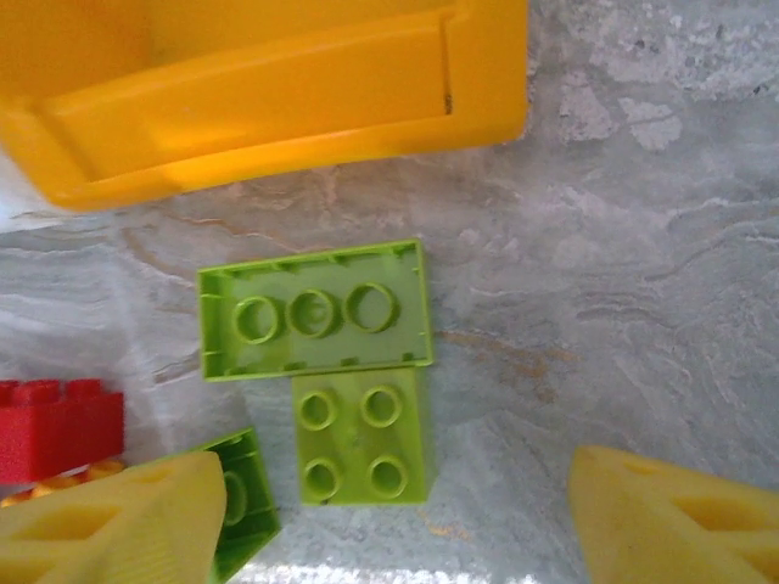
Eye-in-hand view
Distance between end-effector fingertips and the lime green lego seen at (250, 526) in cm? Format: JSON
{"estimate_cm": 6.2}
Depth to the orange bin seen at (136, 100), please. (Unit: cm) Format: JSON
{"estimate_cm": 10.4}
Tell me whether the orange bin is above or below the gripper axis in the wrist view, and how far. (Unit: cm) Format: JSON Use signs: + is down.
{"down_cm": -6.6}
